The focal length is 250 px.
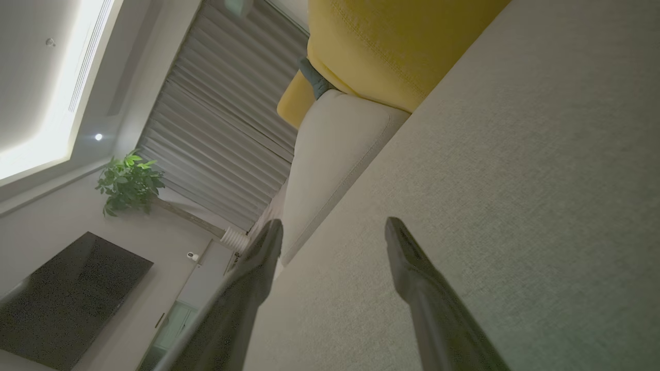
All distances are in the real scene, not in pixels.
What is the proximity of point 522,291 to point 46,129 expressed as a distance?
3.897m

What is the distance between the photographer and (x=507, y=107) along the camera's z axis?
0.227 meters

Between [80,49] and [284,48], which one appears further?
[284,48]

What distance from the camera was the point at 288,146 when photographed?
3868mm

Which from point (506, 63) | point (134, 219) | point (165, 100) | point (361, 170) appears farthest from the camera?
point (165, 100)

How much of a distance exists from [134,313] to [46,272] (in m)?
0.778

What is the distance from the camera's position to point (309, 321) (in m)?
0.313

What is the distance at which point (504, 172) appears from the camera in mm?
194

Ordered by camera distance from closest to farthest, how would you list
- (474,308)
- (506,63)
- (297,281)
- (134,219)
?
(474,308), (506,63), (297,281), (134,219)

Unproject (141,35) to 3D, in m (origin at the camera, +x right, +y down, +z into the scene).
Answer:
(-2.210, -1.998, 2.861)

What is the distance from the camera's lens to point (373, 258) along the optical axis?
27.1cm

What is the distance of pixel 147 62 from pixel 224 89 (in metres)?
0.976

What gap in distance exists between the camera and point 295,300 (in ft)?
1.253

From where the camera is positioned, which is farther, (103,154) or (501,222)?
(103,154)

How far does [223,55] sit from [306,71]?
5.761 ft

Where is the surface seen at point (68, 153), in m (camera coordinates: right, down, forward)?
(-2.945, -0.598, 2.736)

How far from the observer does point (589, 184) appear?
0.143 m

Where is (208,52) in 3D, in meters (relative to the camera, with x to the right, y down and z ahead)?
(-1.591, -2.013, 3.261)

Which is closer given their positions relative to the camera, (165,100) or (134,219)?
(134,219)

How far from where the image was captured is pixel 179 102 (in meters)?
3.492

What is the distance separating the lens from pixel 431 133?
1.030 feet

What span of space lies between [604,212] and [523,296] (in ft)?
0.205

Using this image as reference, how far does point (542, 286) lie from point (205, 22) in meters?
4.163
